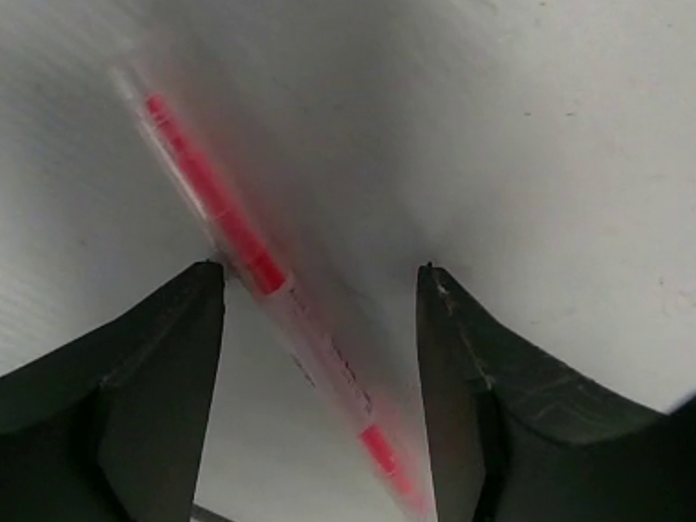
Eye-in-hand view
what is distance between pixel (x=682, y=310) and pixel (x=228, y=489)
[millimeters] A rough figure will do. Number only.
=> 128
Please report the distance between the lens and pixel (x=169, y=207). [millimeters] A rough figure will do. Number only.
=> 141
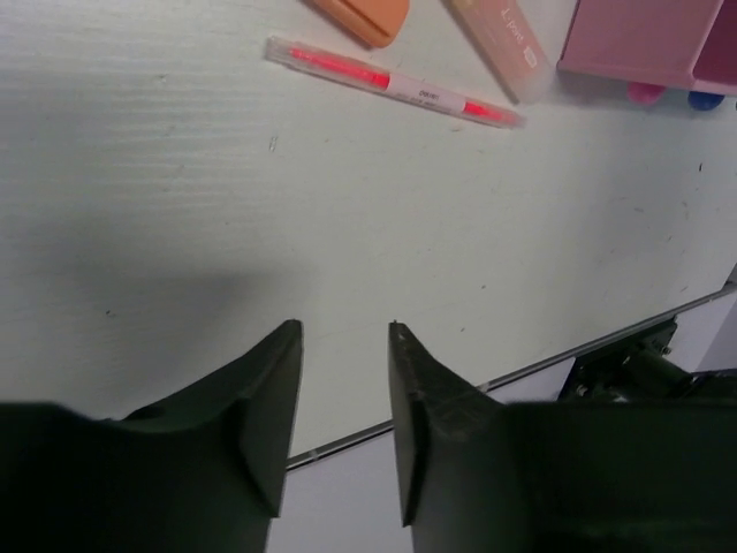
what is distance between pixel (x=188, y=206) and pixel (x=454, y=255)
[millimeters] A rough figure will do. Number only.
=> 166
Please report the distance between the lens and pixel (x=188, y=206). [millimeters] A rough figure will do. Number only.
=> 185
